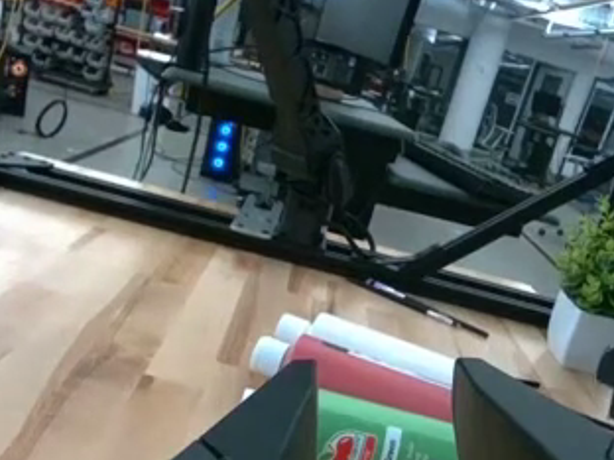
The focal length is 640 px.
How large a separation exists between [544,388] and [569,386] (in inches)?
1.60

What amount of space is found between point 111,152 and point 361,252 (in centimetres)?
406.3

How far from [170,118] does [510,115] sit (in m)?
3.791

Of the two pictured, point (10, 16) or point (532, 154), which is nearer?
point (532, 154)

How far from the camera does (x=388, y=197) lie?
119.6 cm

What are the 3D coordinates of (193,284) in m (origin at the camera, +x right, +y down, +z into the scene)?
(-0.109, 0.053, 0.623)

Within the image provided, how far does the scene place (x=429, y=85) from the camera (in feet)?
15.167

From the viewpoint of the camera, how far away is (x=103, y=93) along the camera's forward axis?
5.238 meters

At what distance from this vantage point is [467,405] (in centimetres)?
9.6

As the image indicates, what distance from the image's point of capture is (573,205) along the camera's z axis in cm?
75.8

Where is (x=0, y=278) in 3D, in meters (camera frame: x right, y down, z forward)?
(-0.252, 0.041, 0.533)

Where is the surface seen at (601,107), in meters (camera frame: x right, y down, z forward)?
(2.059, -0.857, 4.422)

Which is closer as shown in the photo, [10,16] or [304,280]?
[304,280]

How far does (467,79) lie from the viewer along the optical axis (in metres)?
4.570

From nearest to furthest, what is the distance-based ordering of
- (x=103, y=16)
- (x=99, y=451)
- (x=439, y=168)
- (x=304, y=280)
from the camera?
(x=99, y=451) < (x=304, y=280) < (x=439, y=168) < (x=103, y=16)

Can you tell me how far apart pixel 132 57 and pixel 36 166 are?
14.697 feet

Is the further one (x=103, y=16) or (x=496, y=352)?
(x=103, y=16)

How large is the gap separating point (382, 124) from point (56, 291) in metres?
0.745

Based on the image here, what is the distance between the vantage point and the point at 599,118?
14.558 ft

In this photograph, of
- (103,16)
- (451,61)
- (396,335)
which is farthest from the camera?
(103,16)

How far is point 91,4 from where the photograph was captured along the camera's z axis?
4.954 m

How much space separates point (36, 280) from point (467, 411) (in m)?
0.517

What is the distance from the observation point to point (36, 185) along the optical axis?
75.6cm
